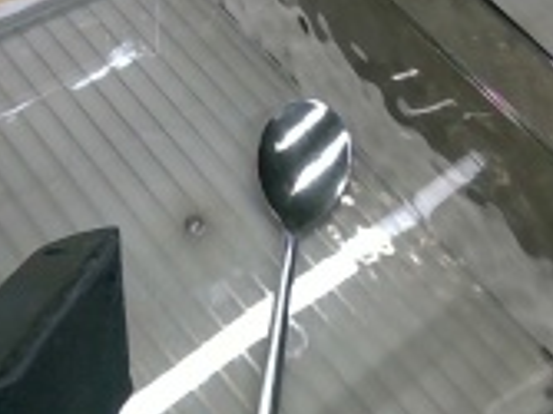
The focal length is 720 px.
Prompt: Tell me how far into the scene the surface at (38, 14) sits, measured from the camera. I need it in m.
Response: About 0.310 meters from the camera.

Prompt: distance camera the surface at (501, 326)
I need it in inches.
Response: Looks like 10.4 inches.

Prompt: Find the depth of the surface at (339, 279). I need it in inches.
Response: The surface at (339, 279) sits about 10.4 inches away.

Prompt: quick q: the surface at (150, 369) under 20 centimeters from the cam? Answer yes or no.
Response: no

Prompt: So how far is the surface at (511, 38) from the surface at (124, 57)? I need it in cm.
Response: roughly 15.8 centimeters

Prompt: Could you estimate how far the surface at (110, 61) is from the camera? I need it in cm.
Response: Its depth is about 30.3 centimeters.

